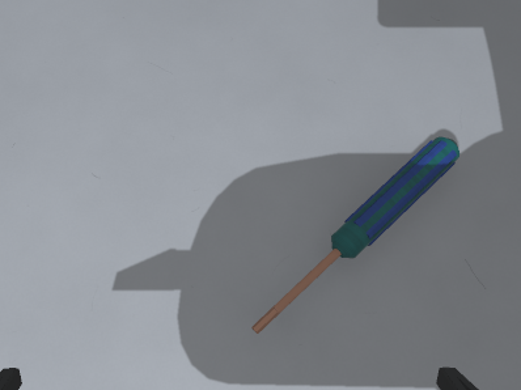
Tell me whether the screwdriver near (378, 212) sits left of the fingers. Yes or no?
no
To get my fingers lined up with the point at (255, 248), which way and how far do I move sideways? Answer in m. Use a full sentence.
The left/right displacement of the point at (255, 248) relative to the tool tip is 0.011 meters right.
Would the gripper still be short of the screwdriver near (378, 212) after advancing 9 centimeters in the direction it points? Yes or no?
no
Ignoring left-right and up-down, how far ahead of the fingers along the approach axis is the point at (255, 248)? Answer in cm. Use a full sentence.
For the fingertips to be even with the point at (255, 248), the arm must advance 5.7 centimeters.
